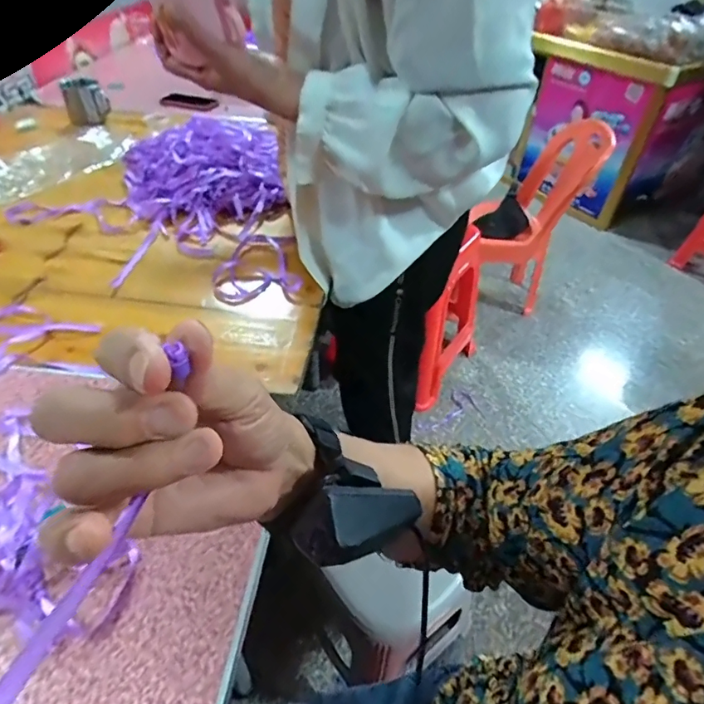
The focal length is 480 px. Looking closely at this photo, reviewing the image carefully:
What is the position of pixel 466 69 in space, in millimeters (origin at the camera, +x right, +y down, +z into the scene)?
(100, -247, 424)

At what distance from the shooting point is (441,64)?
16.85 inches

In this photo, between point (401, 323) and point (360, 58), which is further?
point (401, 323)

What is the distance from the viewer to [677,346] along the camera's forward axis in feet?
5.549

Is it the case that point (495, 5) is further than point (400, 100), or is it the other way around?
point (400, 100)

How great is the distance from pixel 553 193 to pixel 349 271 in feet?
7.554

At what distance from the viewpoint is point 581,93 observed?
236.5cm

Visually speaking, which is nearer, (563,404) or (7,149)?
(7,149)

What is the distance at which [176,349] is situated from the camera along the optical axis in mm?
157

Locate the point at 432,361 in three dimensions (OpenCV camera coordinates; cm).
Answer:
(25.7, 3.0, 153.8)

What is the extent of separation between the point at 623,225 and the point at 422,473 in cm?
268.3

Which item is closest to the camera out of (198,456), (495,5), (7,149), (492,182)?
(198,456)

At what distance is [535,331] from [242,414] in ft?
5.557

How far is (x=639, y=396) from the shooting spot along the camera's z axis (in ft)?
5.039

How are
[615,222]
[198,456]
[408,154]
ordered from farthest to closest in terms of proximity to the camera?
[615,222] → [408,154] → [198,456]

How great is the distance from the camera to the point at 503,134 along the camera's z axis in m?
0.467

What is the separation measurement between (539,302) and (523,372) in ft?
1.425

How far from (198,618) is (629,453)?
323 mm

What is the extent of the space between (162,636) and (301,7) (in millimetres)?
578

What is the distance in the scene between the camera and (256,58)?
0.499 meters

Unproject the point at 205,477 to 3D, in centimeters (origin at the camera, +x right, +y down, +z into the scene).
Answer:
(-6.6, 5.7, 22.0)

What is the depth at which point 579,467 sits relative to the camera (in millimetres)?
270

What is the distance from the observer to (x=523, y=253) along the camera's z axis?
166.0cm
